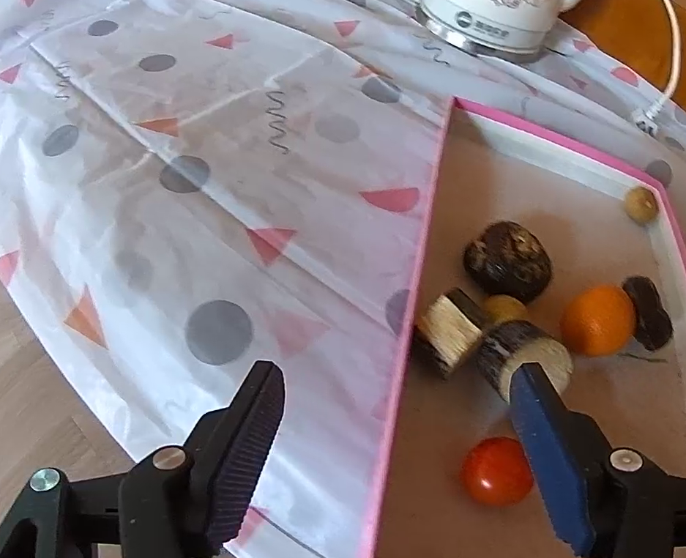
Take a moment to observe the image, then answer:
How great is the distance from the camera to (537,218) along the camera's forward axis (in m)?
0.27

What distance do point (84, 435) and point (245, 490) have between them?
72.2 cm

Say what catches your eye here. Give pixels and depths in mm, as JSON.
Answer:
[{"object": "small brown fruit", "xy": [641, 204], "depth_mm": 279}, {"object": "tomato", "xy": [496, 470], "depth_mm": 154}, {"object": "patterned tablecloth", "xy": [180, 151], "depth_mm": 252}]

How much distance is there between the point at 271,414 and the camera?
10.1cm

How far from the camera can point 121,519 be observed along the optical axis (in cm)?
6.0

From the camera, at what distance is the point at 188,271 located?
20.9cm

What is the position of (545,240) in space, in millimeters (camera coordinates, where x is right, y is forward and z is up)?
(126, 260, 23)

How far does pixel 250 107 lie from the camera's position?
0.953 feet

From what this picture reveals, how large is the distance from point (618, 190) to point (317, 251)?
0.24 m

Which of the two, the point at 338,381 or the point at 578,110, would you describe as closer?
the point at 338,381

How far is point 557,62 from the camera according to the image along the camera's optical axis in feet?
1.44

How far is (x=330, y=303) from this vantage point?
213mm

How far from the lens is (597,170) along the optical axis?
11.55 inches

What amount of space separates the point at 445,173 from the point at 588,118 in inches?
6.84

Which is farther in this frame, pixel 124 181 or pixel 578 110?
pixel 578 110

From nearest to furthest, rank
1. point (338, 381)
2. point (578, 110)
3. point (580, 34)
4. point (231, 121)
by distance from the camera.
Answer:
point (338, 381) < point (231, 121) < point (578, 110) < point (580, 34)

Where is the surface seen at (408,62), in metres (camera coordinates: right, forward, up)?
(0.054, 0.355, 0.187)

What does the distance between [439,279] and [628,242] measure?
16.3 centimetres
